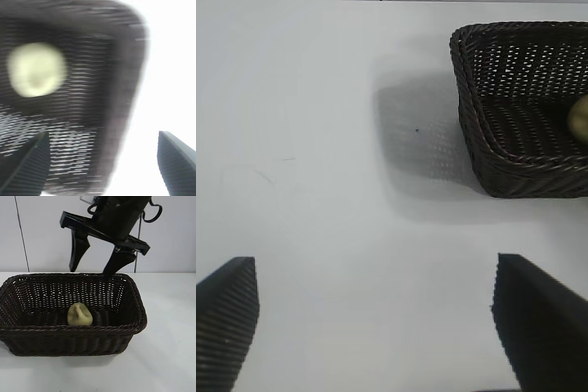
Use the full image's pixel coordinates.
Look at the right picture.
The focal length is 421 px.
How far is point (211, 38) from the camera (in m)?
0.578
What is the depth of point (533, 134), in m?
0.477
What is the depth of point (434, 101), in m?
0.526
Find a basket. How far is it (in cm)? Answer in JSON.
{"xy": [473, 98], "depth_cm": 39.4}
